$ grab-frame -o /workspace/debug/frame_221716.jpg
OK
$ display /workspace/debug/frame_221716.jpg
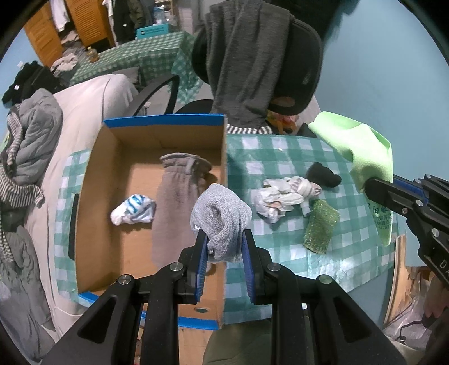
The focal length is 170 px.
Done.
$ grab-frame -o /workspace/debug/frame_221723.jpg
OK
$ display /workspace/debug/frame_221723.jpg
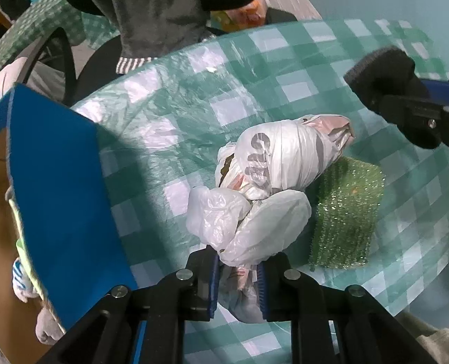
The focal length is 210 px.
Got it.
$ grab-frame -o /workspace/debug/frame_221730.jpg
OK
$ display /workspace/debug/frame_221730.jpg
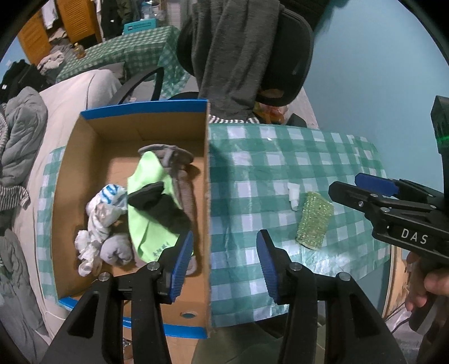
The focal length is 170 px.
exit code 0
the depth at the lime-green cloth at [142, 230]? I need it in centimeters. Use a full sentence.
The depth of the lime-green cloth at [142, 230] is 22.9 centimeters.
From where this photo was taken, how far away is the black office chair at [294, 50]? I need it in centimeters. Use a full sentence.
The distance from the camera to the black office chair at [294, 50] is 35.3 centimeters.
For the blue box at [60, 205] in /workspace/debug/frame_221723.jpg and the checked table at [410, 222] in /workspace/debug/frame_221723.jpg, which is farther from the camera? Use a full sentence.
Of the blue box at [60, 205] in /workspace/debug/frame_221723.jpg and the checked table at [410, 222] in /workspace/debug/frame_221723.jpg, the one farther from the camera is the checked table.
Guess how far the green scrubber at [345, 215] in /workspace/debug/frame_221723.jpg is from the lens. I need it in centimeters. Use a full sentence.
From where the picture was taken, the green scrubber at [345, 215] in /workspace/debug/frame_221723.jpg is about 16.5 centimeters away.
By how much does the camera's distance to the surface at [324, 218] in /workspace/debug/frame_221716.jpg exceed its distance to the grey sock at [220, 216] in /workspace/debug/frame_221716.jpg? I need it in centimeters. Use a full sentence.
From the viewpoint, the surface at [324, 218] in /workspace/debug/frame_221716.jpg is farther than the grey sock at [220, 216] in /workspace/debug/frame_221716.jpg by approximately 20.1 centimeters.
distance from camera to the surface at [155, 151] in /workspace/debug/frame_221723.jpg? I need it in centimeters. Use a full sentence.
The surface at [155, 151] in /workspace/debug/frame_221723.jpg sits 18.6 centimeters from the camera.
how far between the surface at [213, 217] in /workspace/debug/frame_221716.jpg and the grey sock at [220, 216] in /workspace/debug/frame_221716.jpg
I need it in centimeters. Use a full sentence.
From the surface at [213, 217] in /workspace/debug/frame_221716.jpg to the grey sock at [220, 216] in /workspace/debug/frame_221716.jpg it is 0.5 centimeters.
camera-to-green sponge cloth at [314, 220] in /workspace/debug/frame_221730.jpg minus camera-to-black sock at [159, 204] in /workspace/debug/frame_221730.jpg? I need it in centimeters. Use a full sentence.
The front-to-back separation from the black sock at [159, 204] in /workspace/debug/frame_221730.jpg back to the green sponge cloth at [314, 220] in /workspace/debug/frame_221730.jpg is 7.9 centimeters.
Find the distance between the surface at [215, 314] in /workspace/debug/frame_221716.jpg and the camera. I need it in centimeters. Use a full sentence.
The distance between the lens and the surface at [215, 314] in /workspace/debug/frame_221716.jpg is 20.8 centimeters.
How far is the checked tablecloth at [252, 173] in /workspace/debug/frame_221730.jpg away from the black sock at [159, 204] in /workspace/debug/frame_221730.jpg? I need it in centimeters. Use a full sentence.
The checked tablecloth at [252, 173] in /workspace/debug/frame_221730.jpg and the black sock at [159, 204] in /workspace/debug/frame_221730.jpg are 18.0 centimeters apart.
